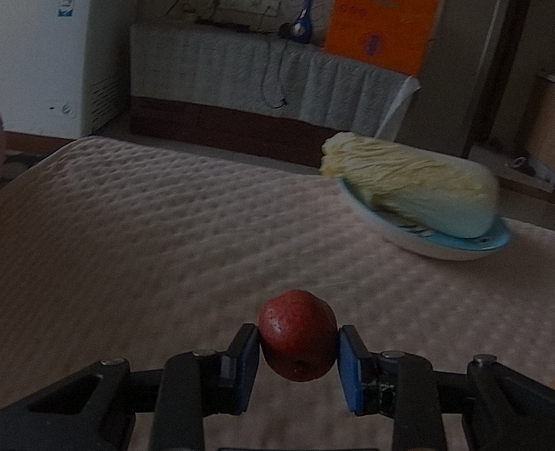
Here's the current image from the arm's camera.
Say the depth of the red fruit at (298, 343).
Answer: 13.9 cm
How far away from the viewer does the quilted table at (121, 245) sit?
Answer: 31.5 cm
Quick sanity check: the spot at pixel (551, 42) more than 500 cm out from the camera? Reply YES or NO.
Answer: NO
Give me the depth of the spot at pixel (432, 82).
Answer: 193.7 cm
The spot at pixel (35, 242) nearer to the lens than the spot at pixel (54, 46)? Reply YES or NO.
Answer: YES
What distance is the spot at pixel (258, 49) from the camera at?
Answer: 157.0 cm
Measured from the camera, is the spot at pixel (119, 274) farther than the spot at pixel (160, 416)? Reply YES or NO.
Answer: YES
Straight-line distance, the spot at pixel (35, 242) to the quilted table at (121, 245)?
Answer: 7.3 cm
